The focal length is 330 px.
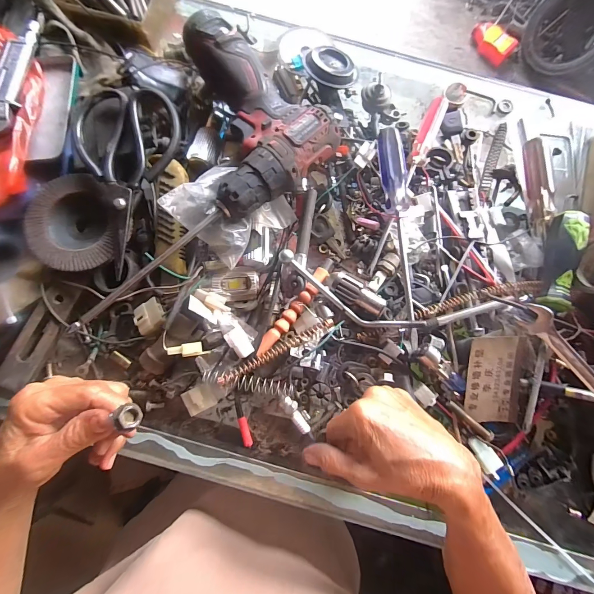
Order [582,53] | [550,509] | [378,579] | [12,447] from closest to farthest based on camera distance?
[12,447]
[550,509]
[378,579]
[582,53]

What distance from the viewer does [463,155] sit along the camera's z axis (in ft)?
1.266

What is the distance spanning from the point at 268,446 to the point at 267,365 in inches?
3.30

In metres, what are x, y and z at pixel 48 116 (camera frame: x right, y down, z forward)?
(-0.271, -0.197, 0.355)

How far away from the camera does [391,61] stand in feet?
1.371

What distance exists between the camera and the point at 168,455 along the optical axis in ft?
1.085

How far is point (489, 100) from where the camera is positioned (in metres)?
0.410

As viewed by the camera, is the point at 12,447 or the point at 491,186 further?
the point at 491,186

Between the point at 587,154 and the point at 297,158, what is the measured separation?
377 millimetres

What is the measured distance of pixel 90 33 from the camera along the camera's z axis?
382 mm

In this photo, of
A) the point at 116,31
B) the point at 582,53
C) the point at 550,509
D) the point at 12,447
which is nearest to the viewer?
the point at 12,447

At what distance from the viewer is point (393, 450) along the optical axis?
0.247 metres

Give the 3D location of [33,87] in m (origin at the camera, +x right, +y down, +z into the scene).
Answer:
(-0.286, -0.228, 0.354)

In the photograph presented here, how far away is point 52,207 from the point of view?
0.319 meters

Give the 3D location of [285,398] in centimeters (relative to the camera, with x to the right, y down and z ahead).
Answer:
(-1.2, 10.0, 32.3)

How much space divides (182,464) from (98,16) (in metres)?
0.505

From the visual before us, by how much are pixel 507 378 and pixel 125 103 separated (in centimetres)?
46.0

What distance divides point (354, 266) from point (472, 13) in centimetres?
217.8

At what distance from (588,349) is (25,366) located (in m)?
0.563

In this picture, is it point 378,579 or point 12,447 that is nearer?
point 12,447

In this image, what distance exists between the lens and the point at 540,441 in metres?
0.332

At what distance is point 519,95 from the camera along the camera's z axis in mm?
415

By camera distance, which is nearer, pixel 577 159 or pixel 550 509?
pixel 550 509
